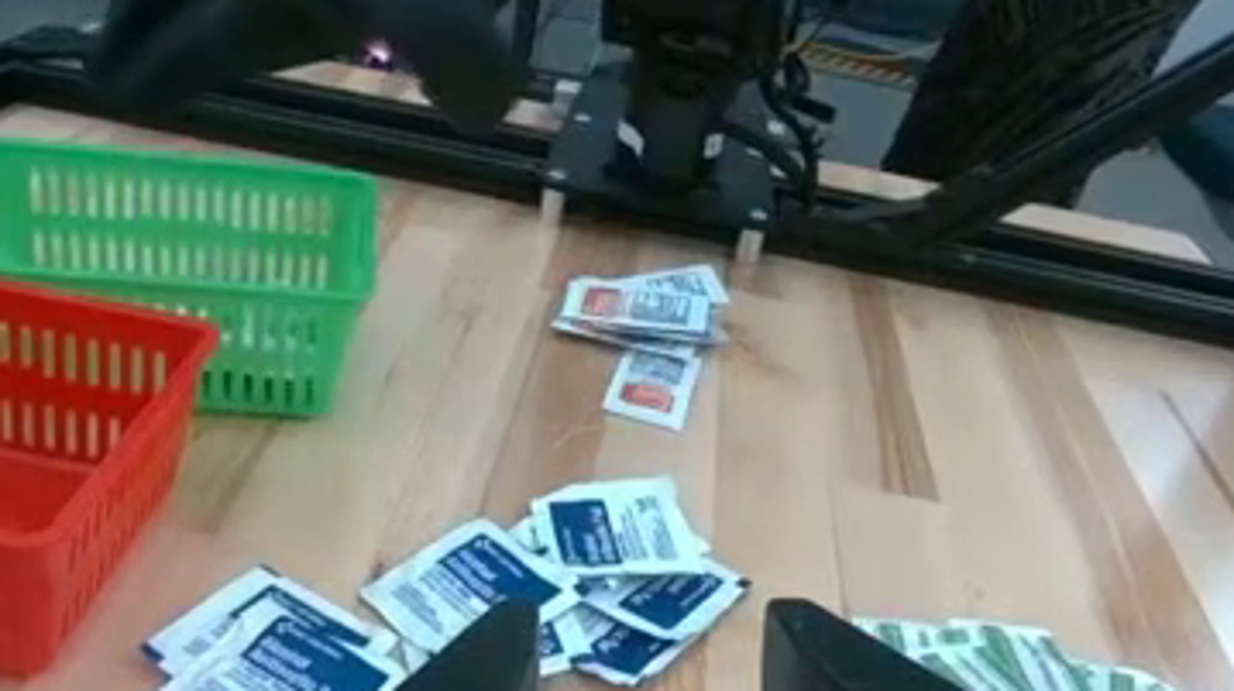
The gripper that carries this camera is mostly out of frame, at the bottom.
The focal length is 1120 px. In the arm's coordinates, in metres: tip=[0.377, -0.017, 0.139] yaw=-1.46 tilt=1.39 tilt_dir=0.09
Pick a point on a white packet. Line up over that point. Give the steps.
White packet: at (476, 572)
Spot straight below the gripper: below the picture
Offset right in the picture ≈ -0.021 m
Offset up in the picture ≈ 0.192 m
Picture right, in the arm's axes = (cos(yaw), sin(yaw)) = (cos(-1.46), sin(-1.46)) = (0.111, -0.994)
Picture up, in the arm's axes = (-sin(yaw), cos(yaw)) = (0.994, 0.111)
Move = offset right × picture right + offset up × picture up = -0.021 × (0.111, -0.994) + 0.192 × (0.994, 0.111) = (0.189, 0.042) m
Goal = tip + move = (0.377, -0.017) + (0.189, 0.042) = (0.566, 0.025) m
Distance to move = √(0.189² + 0.042²) = 0.194 m
Lined up already (within 0.02 m)? 0.194 ≥ 0.02, so no
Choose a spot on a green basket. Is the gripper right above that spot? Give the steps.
Green basket: at (225, 242)
Spot straight below the gripper: below the picture
Offset right in the picture ≈ -0.139 m
Offset up in the picture ≈ 0.359 m
Picture right, in the arm's axes = (cos(yaw), sin(yaw)) = (cos(-1.46), sin(-1.46)) = (0.111, -0.994)
Picture up, in the arm's axes = (-sin(yaw), cos(yaw)) = (0.994, 0.111)
Move = offset right × picture right + offset up × picture up = -0.139 × (0.111, -0.994) + 0.359 × (0.994, 0.111) = (0.341, 0.178) m
Goal = tip + move = (0.377, -0.017) + (0.341, 0.178) = (0.718, 0.161) m
Distance to move = √(0.341² + 0.178²) = 0.385 m
Lined up (within 0.02 m)? 0.385 ≥ 0.02, so no
